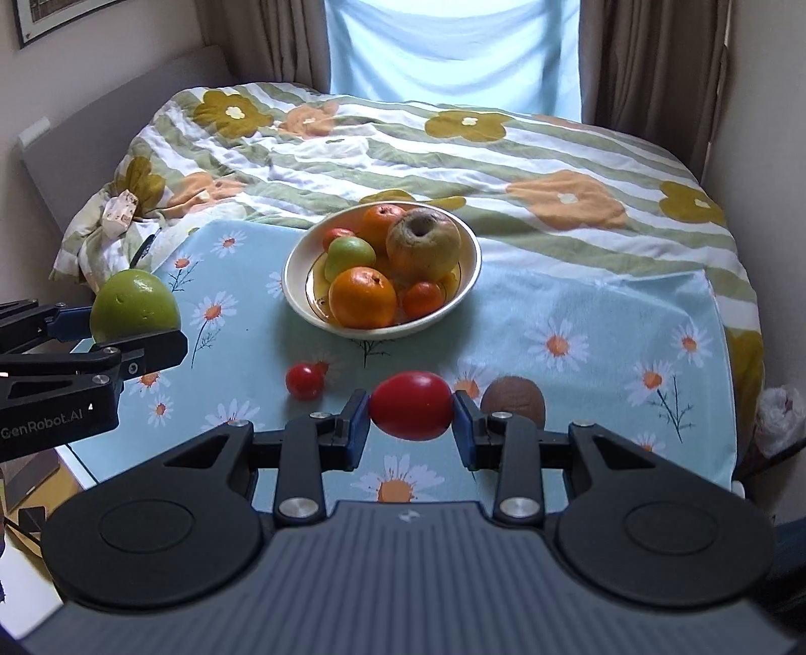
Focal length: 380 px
one word, left or right: which side of the light blue daisy-print cloth at (628, 355) is the tomato at (409, 405) on in the picture?
Answer: left
Which direction on screen, down or up, brings the light blue daisy-print cloth at (628, 355) to the wrinkled brown apple at (423, 242)?
Answer: up
Left or right: which way does the wrinkled brown apple at (423, 242) travel to reach the light blue daisy-print cloth at (628, 355) in this shot?
Answer: right
From the wrinkled brown apple at (423, 242), which vertical direction in the image leads to the tomato at (409, 405)? Say up or down.
Answer: down
If you start at the bowl at (306, 251) and move toward the light blue daisy-print cloth at (628, 355) in the picture, do you go down or up?
Answer: down
Moving the light blue daisy-print cloth at (628, 355) so it sits at the tomato at (409, 405): farther from the camera, or closer to the camera?
Answer: closer
